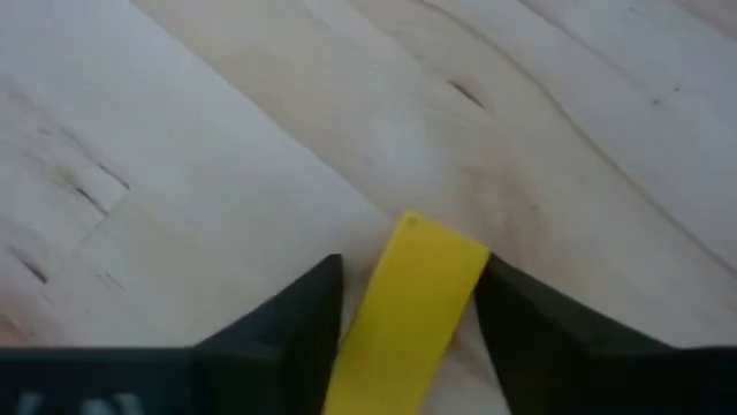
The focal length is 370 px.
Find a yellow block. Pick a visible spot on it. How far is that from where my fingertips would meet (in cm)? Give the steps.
Where the fingertips would meet: at (409, 274), depth ≈ 10.9 cm
Yellow block: at (433, 259), depth ≈ 8.2 cm
Ahead = object depth - fingertip depth = 8.2 - 10.9 = -2.7 cm
Right of the fingertips ≈ 0.3 cm
Down from the fingertips ≈ -0.8 cm
Distance = √(ahead² + right² + down²) = √((-2.7)² + 0.3² + (-0.8)²) = 2.8 cm
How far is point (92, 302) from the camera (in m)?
0.091
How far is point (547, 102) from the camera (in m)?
0.091
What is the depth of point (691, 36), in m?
0.091
